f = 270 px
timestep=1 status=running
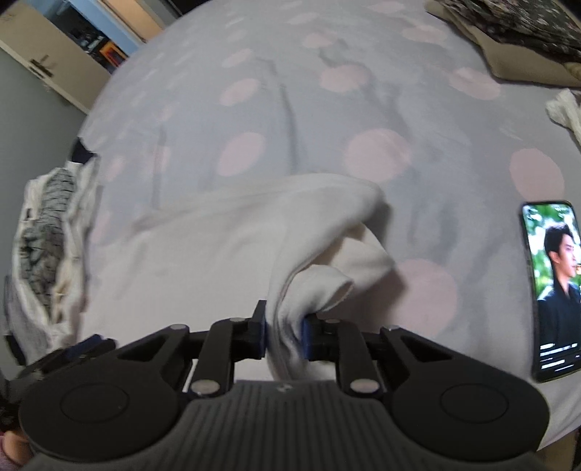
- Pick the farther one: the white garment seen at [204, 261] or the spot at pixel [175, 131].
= spot at pixel [175, 131]
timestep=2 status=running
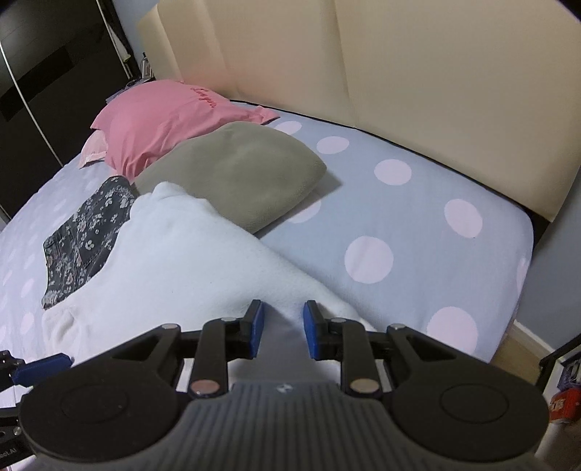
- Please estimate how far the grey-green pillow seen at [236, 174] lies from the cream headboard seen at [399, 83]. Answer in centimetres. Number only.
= 34.7
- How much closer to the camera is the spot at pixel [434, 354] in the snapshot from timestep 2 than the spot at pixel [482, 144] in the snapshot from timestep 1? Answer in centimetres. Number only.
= 14.6
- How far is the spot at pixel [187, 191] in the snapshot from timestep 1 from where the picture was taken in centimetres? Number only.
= 35.9
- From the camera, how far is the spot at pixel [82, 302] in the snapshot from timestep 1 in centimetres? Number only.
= 38.5
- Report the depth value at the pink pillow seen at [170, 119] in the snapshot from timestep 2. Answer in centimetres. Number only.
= 66.1
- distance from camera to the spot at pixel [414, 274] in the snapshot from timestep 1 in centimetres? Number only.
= 21.1
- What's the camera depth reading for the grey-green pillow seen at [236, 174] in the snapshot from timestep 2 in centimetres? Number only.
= 45.7
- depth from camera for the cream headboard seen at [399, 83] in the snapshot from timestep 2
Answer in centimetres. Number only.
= 40.7
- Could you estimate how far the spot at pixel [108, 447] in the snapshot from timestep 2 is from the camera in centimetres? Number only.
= 3.2
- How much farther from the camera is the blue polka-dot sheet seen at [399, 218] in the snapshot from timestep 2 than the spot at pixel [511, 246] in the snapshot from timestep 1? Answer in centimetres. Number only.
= 22.7
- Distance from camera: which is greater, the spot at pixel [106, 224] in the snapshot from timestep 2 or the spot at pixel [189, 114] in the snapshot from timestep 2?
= spot at pixel [189, 114] in the snapshot from timestep 2
